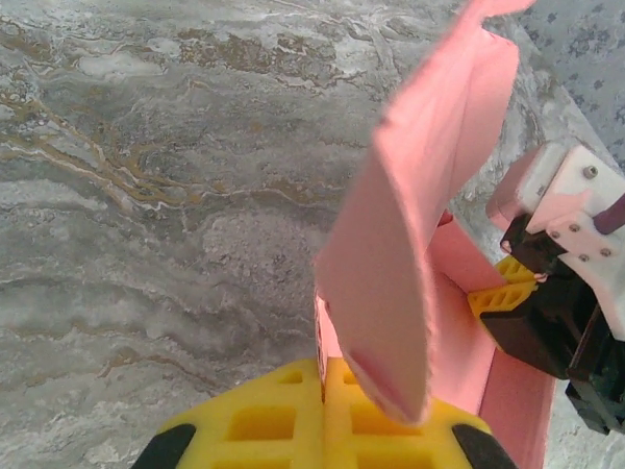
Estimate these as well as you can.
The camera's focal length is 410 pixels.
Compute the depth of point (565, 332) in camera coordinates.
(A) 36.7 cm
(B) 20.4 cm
(B) 20.4 cm
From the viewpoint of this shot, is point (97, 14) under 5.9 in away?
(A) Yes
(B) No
(B) No
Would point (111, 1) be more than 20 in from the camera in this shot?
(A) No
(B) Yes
(A) No
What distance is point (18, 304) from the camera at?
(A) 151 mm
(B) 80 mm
(A) 151 mm
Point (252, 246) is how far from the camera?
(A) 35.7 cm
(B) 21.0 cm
(B) 21.0 cm
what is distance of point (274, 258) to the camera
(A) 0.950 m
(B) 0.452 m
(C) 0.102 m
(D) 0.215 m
(D) 0.215 m
